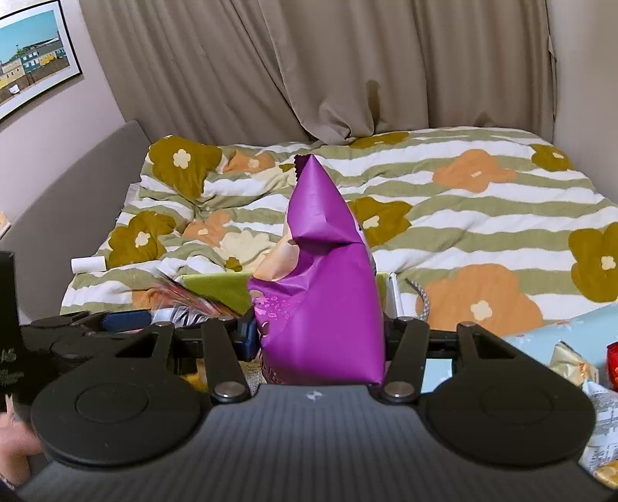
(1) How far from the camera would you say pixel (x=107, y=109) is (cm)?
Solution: 108.1 cm
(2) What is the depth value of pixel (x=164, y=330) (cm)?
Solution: 8.2 cm
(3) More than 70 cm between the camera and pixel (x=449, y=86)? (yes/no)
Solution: yes
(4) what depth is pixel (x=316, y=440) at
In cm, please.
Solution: 4.2 cm
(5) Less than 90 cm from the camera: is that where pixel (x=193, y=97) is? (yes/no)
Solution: no
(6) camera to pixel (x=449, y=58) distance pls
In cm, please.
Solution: 88.6 cm
